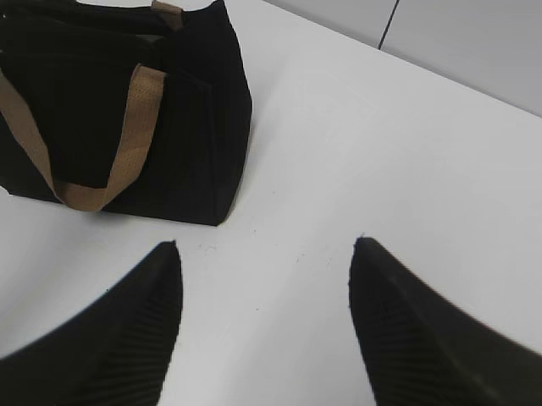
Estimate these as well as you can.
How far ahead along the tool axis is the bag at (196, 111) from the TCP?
The bag at (196, 111): 24.4 cm.

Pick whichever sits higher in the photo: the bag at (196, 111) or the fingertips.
The bag at (196, 111) is higher in the photo.

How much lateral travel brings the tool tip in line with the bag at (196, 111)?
Looks like 5.6 cm left.

